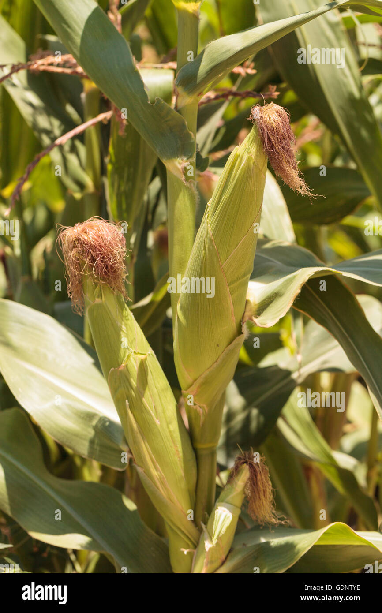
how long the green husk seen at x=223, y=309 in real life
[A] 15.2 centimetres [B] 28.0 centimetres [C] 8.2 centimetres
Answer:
B
